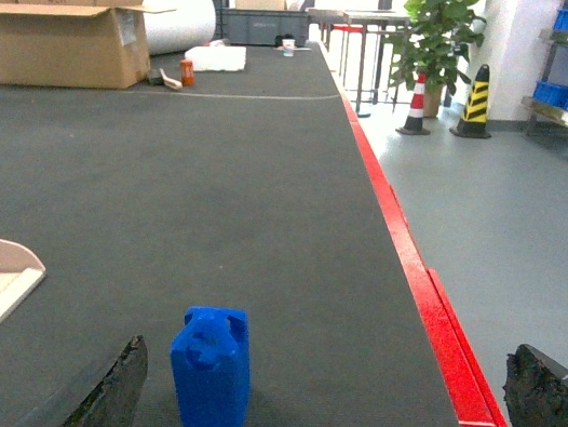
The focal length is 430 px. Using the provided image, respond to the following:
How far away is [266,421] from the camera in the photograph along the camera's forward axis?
0.319 metres

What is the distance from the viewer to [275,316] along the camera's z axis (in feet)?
1.420

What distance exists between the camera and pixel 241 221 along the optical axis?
640 mm

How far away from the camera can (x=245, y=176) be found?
0.809m

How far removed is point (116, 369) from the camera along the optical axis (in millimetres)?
84

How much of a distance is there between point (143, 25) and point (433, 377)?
1655 millimetres

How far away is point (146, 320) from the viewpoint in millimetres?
426

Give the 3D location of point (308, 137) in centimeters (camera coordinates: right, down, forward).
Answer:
(5.7, -17.7, 103.0)

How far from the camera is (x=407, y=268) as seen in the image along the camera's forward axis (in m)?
0.529

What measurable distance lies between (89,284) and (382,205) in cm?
45.3

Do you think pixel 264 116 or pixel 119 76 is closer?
pixel 264 116

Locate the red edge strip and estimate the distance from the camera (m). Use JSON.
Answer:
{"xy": [415, 284], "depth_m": 0.497}

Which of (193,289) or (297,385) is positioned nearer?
(297,385)

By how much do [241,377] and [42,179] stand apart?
63.8 centimetres

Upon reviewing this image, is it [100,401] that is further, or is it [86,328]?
[86,328]

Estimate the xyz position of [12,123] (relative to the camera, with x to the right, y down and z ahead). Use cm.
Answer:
(-67.9, -22.4, 108.4)

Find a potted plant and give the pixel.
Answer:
[443,19]

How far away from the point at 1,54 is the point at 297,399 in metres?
1.631

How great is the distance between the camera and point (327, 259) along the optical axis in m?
0.539
